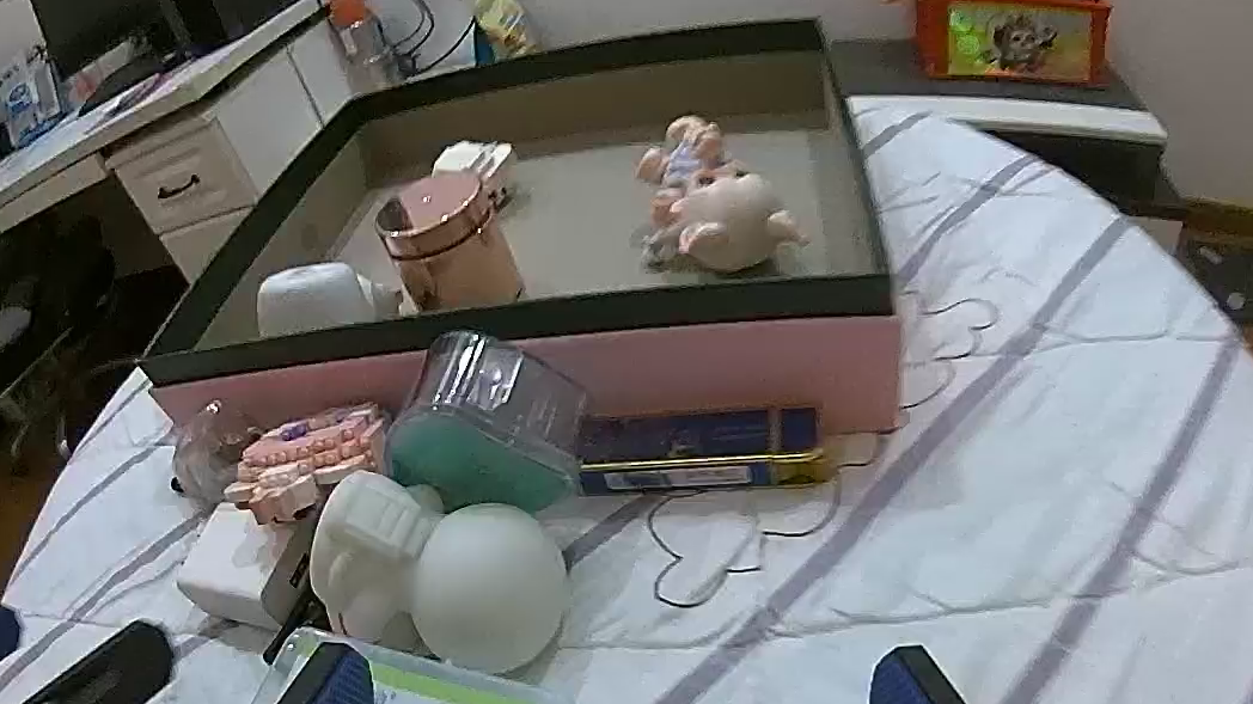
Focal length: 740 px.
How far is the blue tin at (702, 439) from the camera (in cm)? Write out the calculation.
True size ≈ 2.3 cm
Edge pixels: (701, 411), (705, 488)
Apparent size = √((705 - 701)² + (488 - 411)²) = 77 px
Depth = focal length × true size / apparent size = 740 × 2.3 / 77 = 22.1 cm
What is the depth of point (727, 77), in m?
0.345
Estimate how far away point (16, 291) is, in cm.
135.0
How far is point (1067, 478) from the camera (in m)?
0.187
